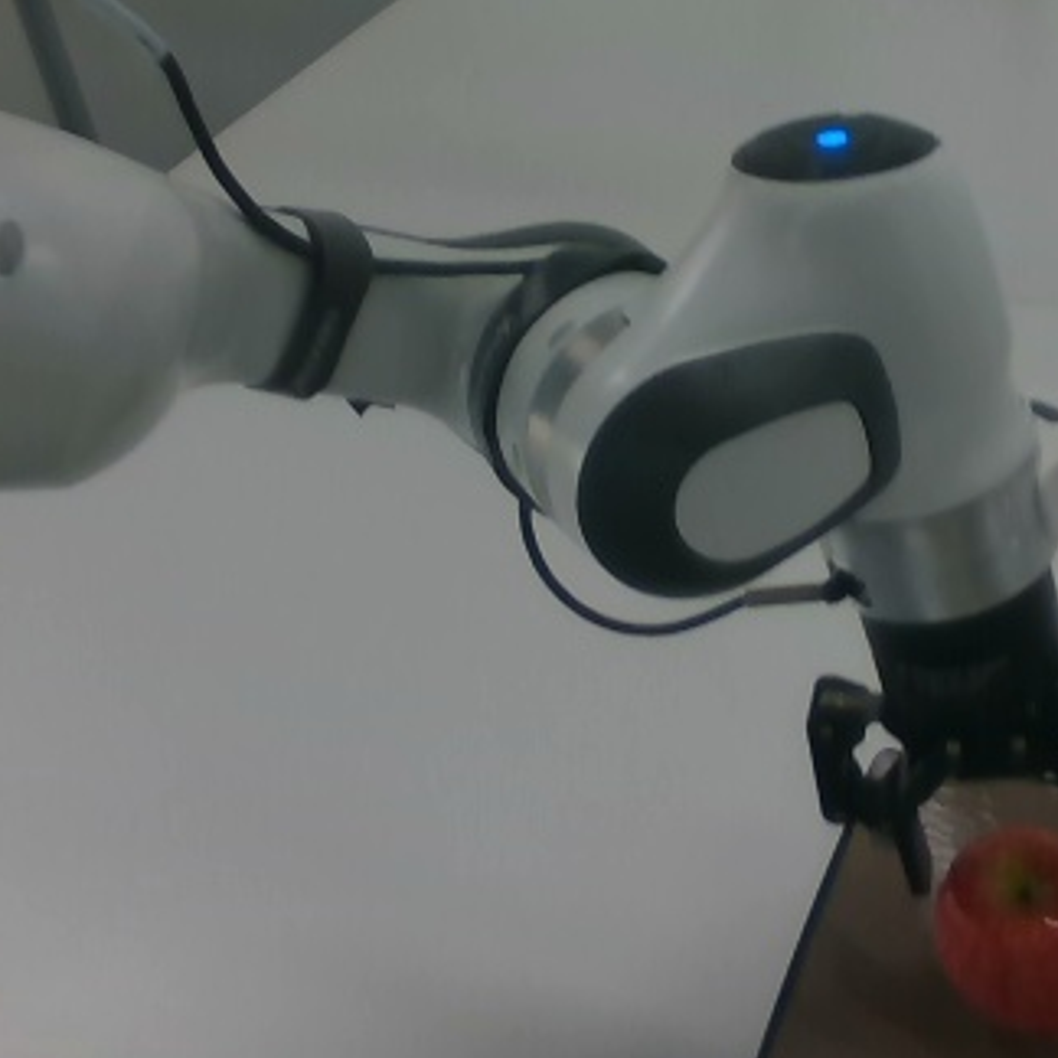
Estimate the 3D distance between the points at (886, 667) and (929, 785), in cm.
7.0
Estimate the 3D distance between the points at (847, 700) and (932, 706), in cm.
6.2
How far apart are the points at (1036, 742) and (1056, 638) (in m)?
0.048
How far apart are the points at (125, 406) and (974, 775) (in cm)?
39.6
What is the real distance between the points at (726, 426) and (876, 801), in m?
0.262
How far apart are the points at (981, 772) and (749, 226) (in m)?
0.271
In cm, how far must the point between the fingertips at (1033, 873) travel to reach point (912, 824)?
5.4
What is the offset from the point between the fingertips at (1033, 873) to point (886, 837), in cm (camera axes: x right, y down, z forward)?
-6.1, -1.5, -0.2
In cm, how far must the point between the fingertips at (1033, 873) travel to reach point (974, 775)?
6.8
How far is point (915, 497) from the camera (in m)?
0.682
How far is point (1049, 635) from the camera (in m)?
0.734
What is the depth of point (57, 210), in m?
0.524
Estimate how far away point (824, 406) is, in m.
0.629
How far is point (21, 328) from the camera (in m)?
0.515
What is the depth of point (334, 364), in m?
0.691
